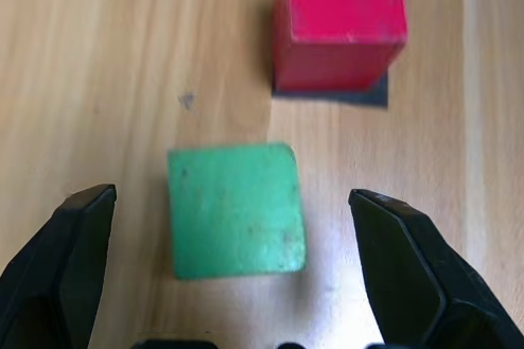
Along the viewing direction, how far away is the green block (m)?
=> 0.119 m.
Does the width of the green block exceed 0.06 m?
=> No.
